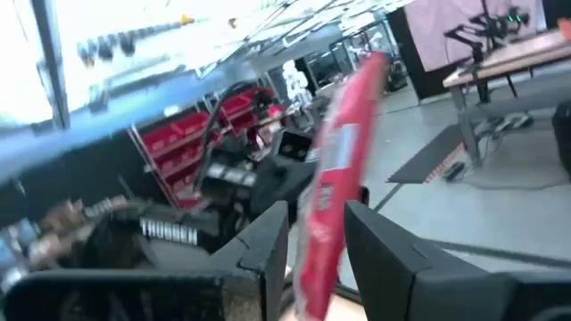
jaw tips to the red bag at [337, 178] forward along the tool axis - 60 mm
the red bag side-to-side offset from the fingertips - right: 19 mm
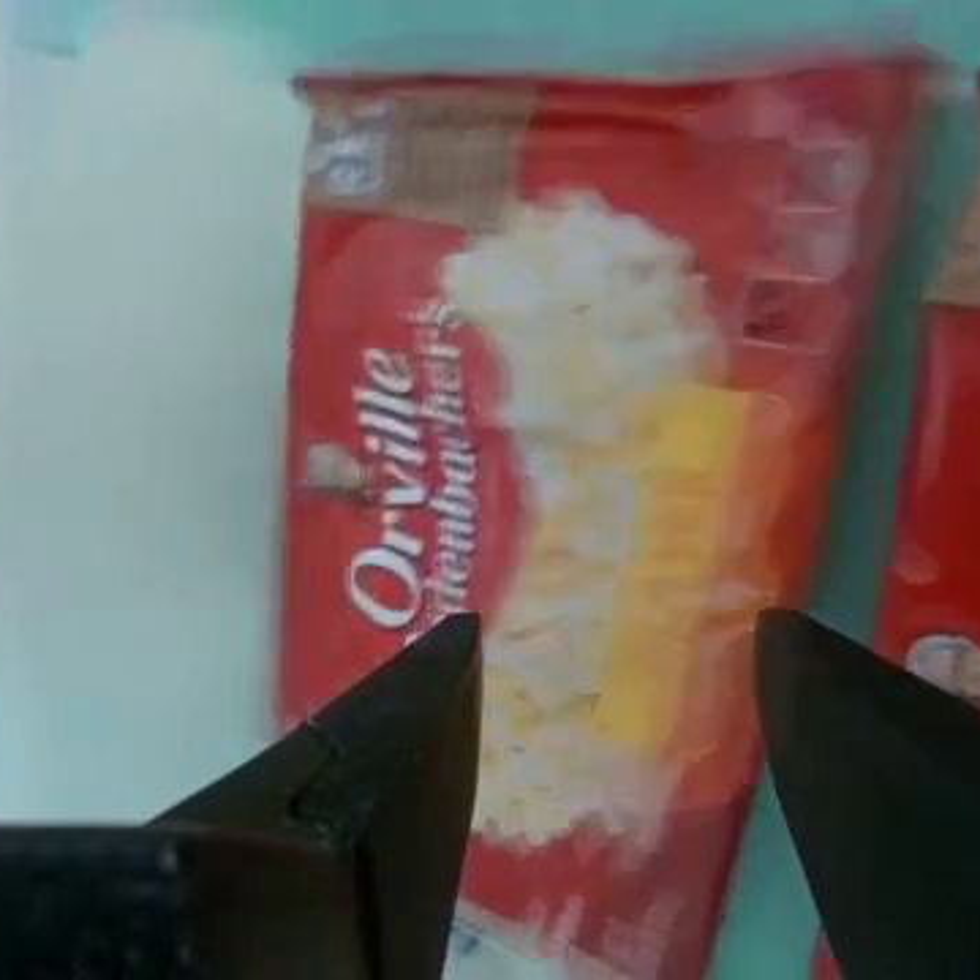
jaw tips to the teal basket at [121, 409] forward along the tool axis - 112 mm
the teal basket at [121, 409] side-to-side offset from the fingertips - left: 110 mm
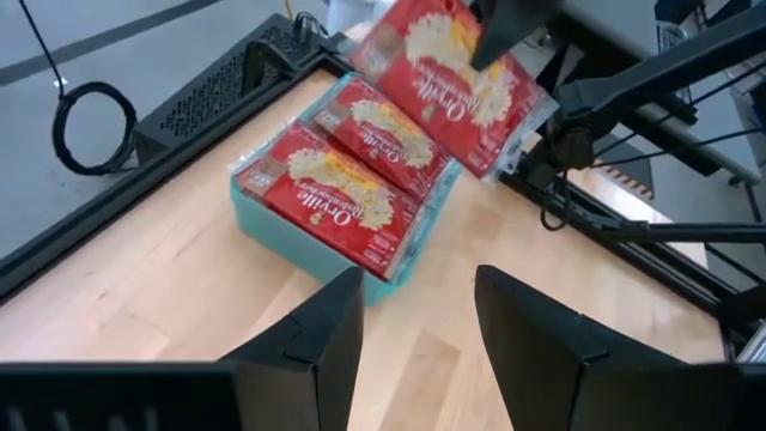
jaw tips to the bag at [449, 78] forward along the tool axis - 253 mm
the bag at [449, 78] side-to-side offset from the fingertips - right: 42 mm
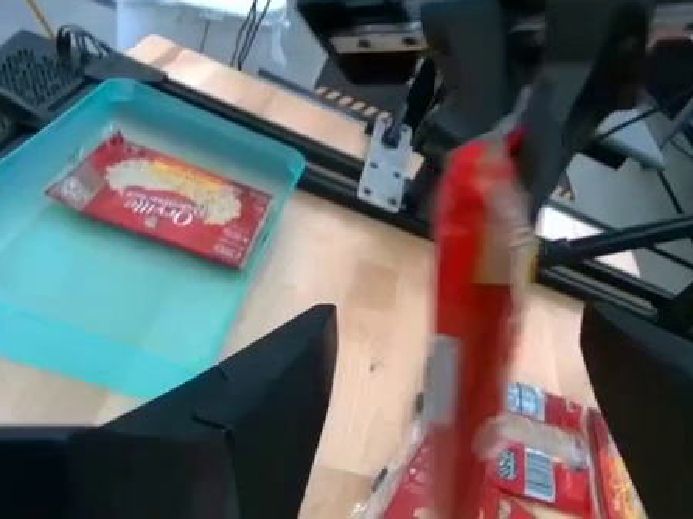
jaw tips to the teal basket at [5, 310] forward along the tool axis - 203 mm
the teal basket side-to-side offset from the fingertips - left: 286 mm
